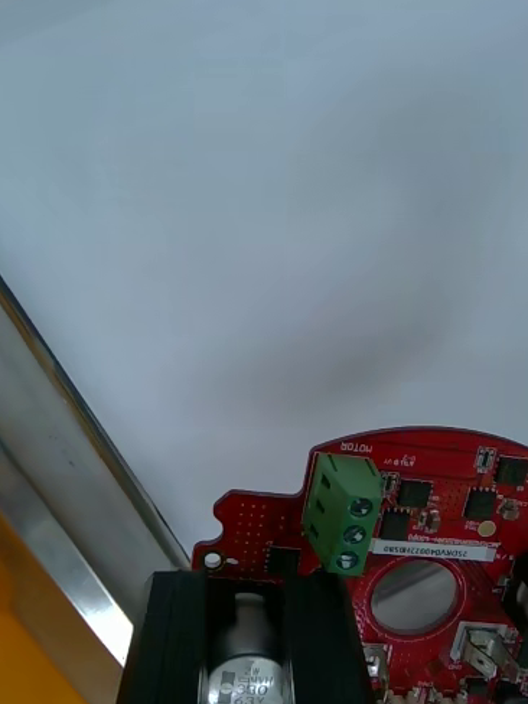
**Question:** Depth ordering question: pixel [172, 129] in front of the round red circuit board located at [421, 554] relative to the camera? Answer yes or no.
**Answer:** no

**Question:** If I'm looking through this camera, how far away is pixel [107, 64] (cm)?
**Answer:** 13.4cm

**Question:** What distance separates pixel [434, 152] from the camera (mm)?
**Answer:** 154mm

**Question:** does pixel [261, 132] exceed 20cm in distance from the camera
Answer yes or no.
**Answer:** no

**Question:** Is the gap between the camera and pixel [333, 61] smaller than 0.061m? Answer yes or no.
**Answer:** no

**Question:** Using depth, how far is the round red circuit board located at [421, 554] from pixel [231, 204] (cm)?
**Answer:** 9.6cm

